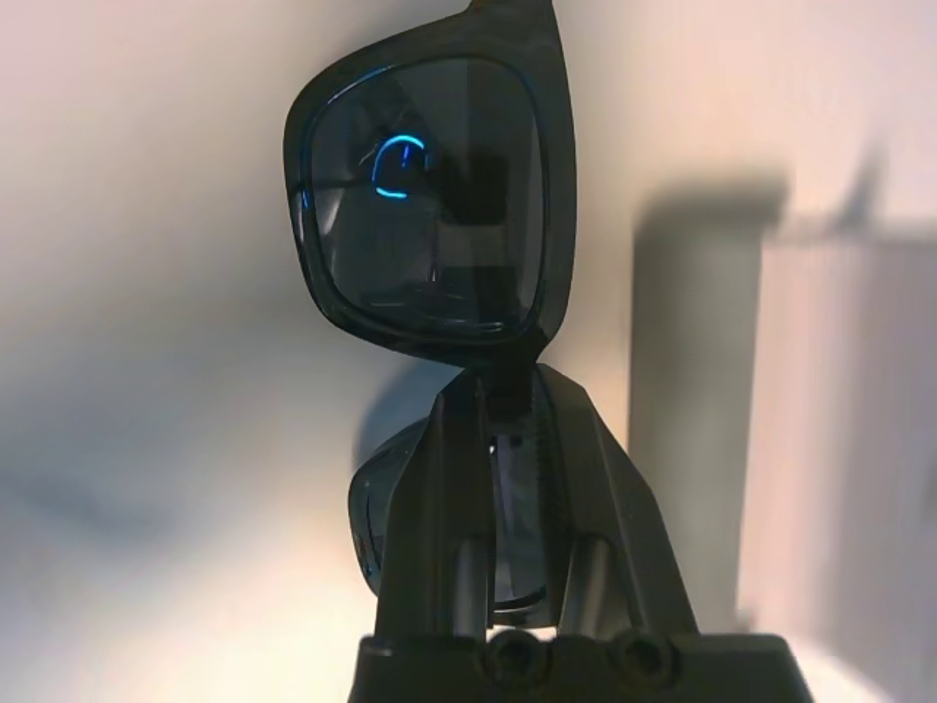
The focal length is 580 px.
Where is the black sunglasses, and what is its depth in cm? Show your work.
Location: (432, 204)
Endpoints: (289, 200), (574, 171)
Size in the image = √((574 - 289)² + (200 - 171)²) = 286 px
True size ≈ 5.8 cm
Depth = focal length × true size / size in the image = 580 × 5.8 / 286 = 11.8 cm
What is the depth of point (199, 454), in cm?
14.5
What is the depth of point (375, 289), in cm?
12.1
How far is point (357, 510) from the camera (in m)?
0.14
